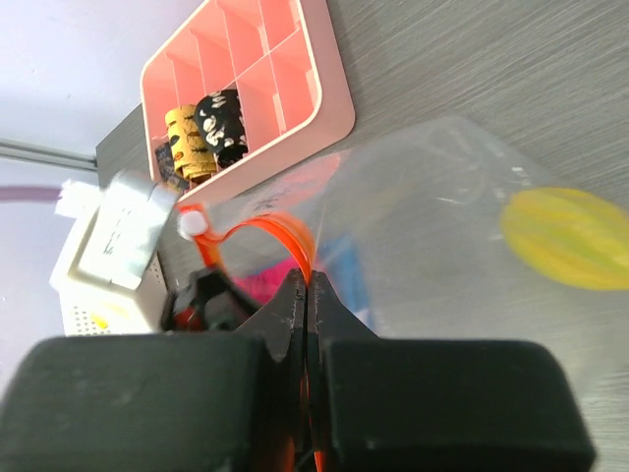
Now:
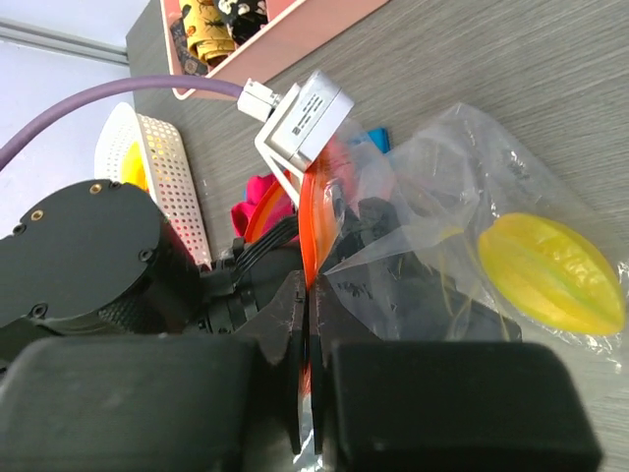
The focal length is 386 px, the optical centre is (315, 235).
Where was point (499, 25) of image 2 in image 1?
[433, 159]
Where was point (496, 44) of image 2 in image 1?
[433, 173]
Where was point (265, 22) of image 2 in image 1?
[246, 151]
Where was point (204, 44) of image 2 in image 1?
[190, 166]
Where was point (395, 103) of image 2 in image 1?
[357, 214]
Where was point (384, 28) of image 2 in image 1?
[344, 155]
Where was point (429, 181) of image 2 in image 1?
[392, 278]
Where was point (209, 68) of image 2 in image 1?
[192, 184]
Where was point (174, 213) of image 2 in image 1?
[148, 314]
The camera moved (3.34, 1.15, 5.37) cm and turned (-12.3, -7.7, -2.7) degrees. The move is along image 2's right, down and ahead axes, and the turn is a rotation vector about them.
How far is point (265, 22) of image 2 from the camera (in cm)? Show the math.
Match in image 1: (246, 151)
Lens distortion: small
With the camera's turn undone = (246, 151) rotated by (12.3, 7.7, 2.7) degrees = (302, 58)
Disparity in x = 302 − 265 = 37 px
Pixels from centre = 302 − 315 = -13 px
Depth = (focal length × move right − pixels from centre × move ahead) / disparity = (386 × 3.34 − (-13) × 5.37) / 37 = (1289.24 − (-69.81)) / 37 = 1359.05 / 37 = 36.7 cm
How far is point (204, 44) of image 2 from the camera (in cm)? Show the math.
Match in image 1: (190, 166)
Lens distortion: small
With the camera's turn undone = (190, 166) rotated by (12.3, 7.7, 2.7) degrees = (245, 75)
Disparity in x = 245 − 204 = 41 px
Pixels from centre = 245 − 315 = -70 px
Depth = (focal length × move right − pixels from centre × move ahead) / disparity = (386 × 3.34 − (-70) × 5.37) / 41 = (1289.24 − (-375.9)) / 41 = 1665.14 / 41 = 40.6 cm
